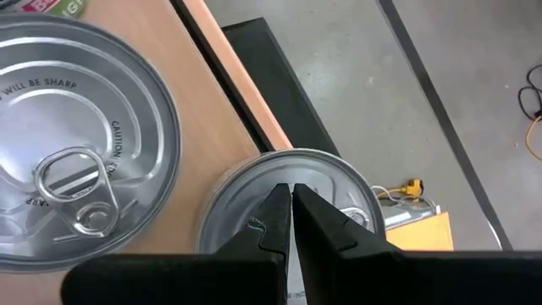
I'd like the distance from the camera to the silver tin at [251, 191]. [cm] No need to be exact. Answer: It's roughly 10 centimeters from the lens.
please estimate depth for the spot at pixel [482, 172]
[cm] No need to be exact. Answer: The depth is 130 centimeters.
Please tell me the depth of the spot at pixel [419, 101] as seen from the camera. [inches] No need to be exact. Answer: The spot at pixel [419, 101] sits about 47 inches away.
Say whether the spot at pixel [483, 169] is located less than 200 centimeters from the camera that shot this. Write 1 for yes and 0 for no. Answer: 1
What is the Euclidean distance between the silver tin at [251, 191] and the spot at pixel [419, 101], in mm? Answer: I get 1296 millimeters.
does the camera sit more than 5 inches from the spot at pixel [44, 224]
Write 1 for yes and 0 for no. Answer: 0
